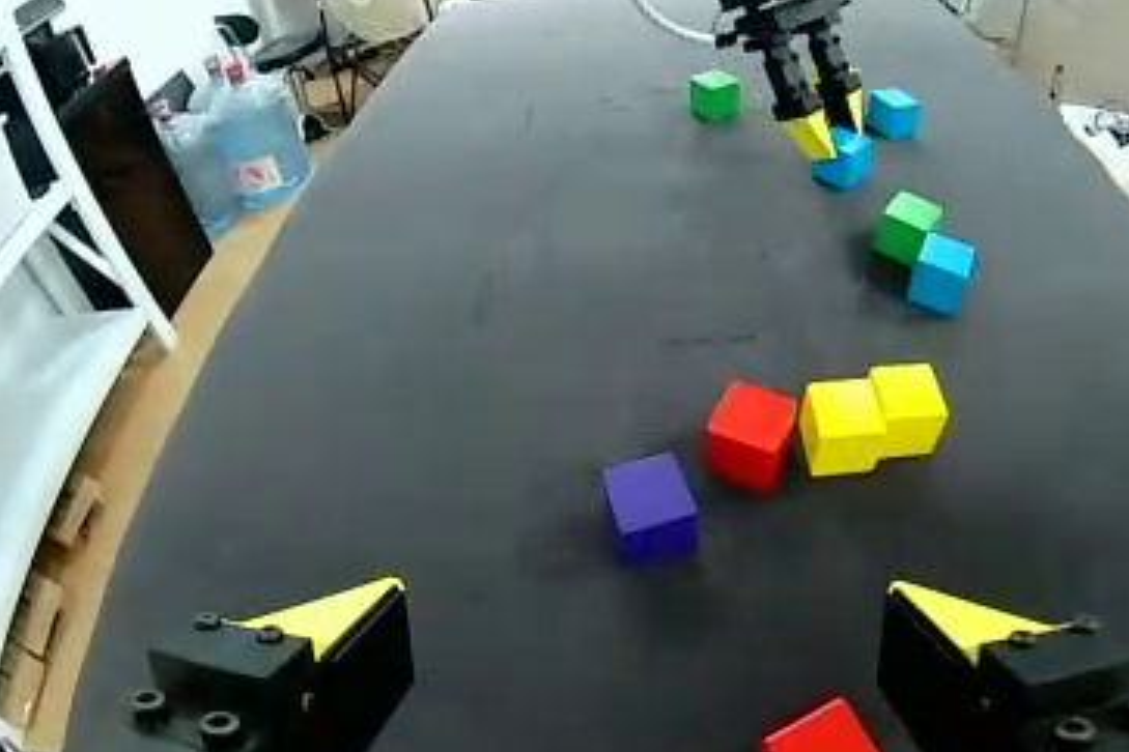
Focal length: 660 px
Q: Someone faces the lens and wants the purple cube at x=651, y=501. Starting from the end blue cube at x=850, y=166, which way should they reach, their left or right?
A: right
Q: If we want the purple cube at x=651, y=501 and the end blue cube at x=850, y=166 less likely to touch, which way should the purple cube at x=651, y=501 be nudged sideways in the picture, left or right?
A: left
Q: Were the photo reflected across its horizontal midline, where would the red cube at x=748, y=439 end up, right or left?
A: right
Q: To make 'the purple cube at x=651, y=501 is ___ the camera than the end blue cube at x=850, y=166' false, which would you put in the blank, farther from or closer to?
A: farther from
Q: If the image were displayed upside down on a monitor, which of the end blue cube at x=850, y=166 or the red cube at x=748, y=439 would a viewer see further down the screen?
A: the end blue cube
